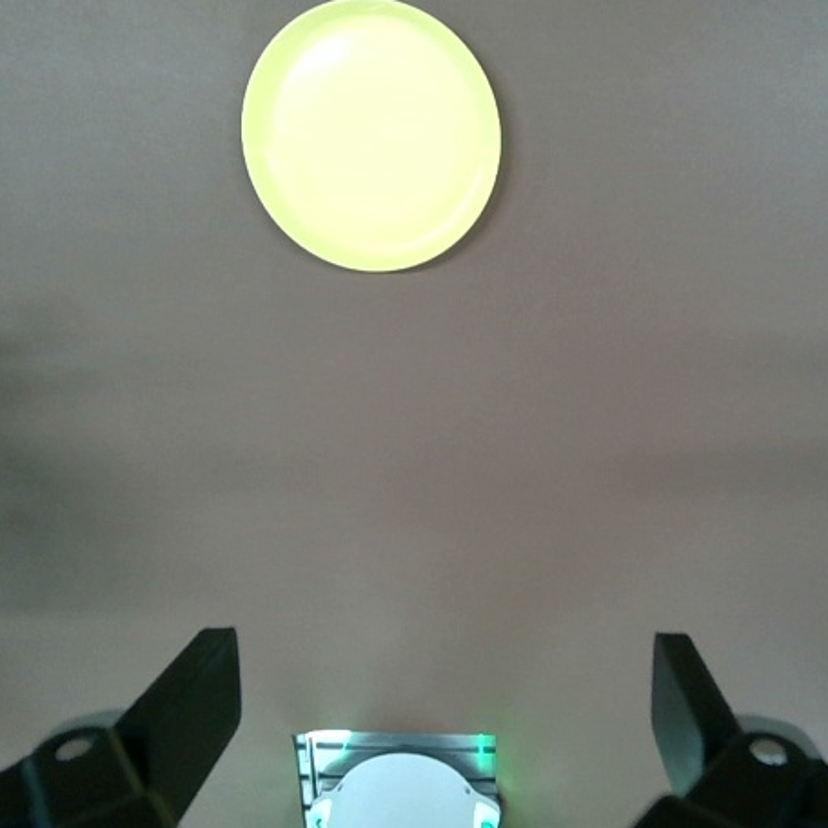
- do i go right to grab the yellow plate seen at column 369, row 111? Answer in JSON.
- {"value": false}
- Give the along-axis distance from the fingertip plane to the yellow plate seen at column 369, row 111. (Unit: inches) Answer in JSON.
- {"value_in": 14.6}
